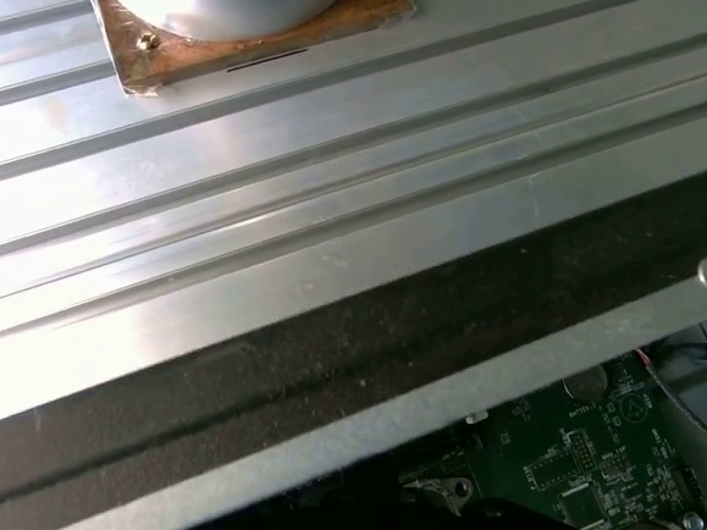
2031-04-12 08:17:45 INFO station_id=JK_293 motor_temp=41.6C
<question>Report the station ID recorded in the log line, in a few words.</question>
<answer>JK_293</answer>
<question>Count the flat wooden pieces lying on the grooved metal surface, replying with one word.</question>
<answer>One</answer>
<question>Depth estimate for point (409,23), please. [mm] Just the number.</question>
<answer>268</answer>
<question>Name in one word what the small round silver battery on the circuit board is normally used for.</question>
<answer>Power</answer>
<question>Checking: how far is the slatted table at (255,156) from my camera right now, in mm? Just the number.</question>
<answer>244</answer>
<question>How far does the camera sit from point (6,401), in mm? Just the number.</question>
<answer>210</answer>
<question>How far away from the viewer does point (131,365) sit, in mm? Just the number.</question>
<answer>220</answer>
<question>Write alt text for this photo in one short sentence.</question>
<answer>A grooved metal surface with a dark strip along its edge sits above a green circuit board.</answer>
